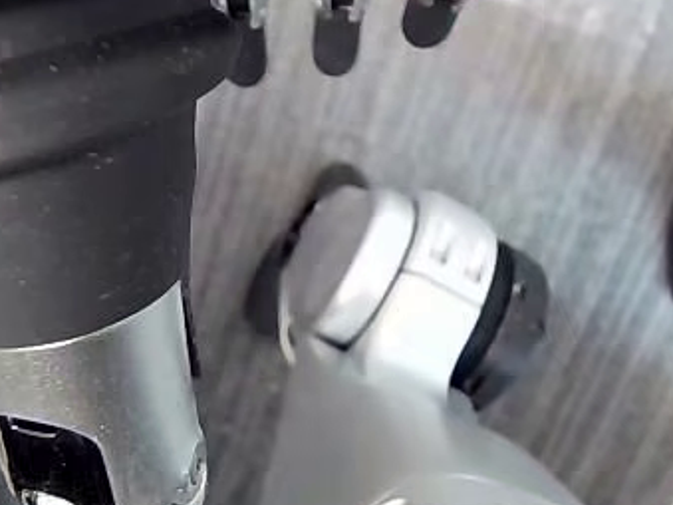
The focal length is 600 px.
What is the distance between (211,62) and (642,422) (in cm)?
72.2

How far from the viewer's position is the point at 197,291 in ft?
2.034

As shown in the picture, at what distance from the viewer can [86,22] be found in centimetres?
4.9

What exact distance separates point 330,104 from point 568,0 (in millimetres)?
235

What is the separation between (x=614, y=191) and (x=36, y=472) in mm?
626

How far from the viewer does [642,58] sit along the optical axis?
0.583 metres

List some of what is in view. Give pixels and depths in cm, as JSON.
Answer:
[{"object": "floor", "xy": [646, 4], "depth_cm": 57.1}]

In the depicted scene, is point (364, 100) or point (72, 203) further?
point (364, 100)

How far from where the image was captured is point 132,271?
2.54 inches

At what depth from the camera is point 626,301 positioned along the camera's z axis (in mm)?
642

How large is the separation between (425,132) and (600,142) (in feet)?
0.539

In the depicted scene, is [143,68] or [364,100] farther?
[364,100]

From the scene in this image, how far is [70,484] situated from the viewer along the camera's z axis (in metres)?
0.071

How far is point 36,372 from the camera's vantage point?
62 mm

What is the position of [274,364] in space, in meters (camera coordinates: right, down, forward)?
(-0.065, 0.117, 0.642)

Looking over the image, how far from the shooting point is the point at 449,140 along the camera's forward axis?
0.593m

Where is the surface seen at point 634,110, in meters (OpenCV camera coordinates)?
(0.277, -0.135, 0.594)

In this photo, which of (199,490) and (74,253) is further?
(199,490)
